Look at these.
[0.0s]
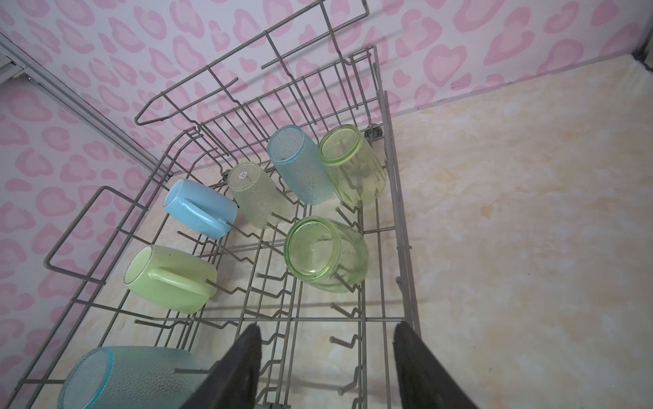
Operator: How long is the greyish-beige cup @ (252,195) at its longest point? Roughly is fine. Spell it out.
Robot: one hundred twelve millimetres
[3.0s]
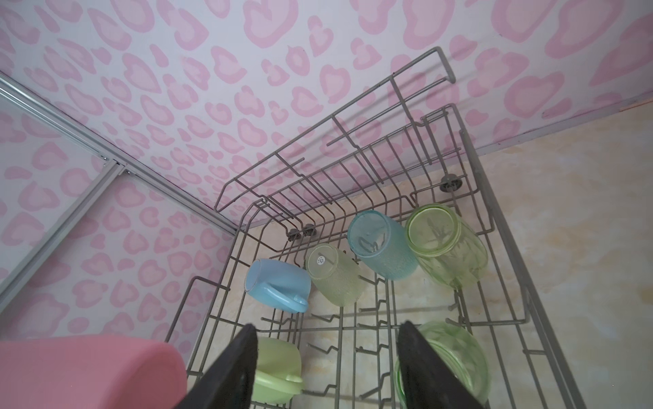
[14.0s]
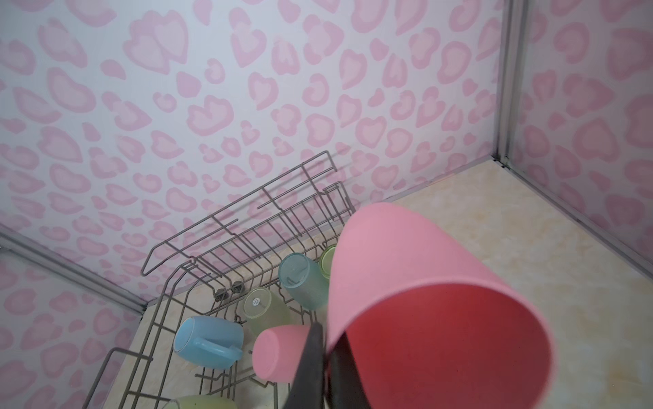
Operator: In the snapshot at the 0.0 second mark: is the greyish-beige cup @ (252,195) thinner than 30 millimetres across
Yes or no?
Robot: no
